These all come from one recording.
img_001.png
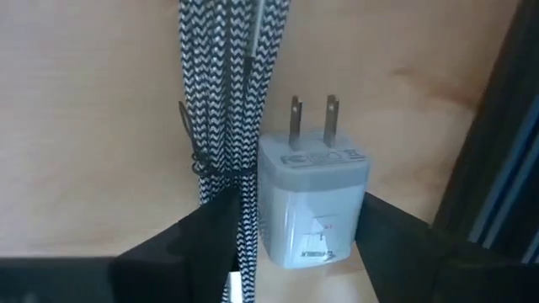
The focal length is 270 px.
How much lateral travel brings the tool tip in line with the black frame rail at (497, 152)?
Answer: Right 3.7 inches.
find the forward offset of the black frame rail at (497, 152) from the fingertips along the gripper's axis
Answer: ~0.7 inches.
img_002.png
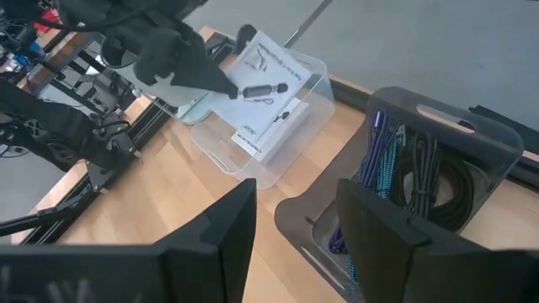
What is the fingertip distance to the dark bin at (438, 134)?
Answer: ~9.5 inches.
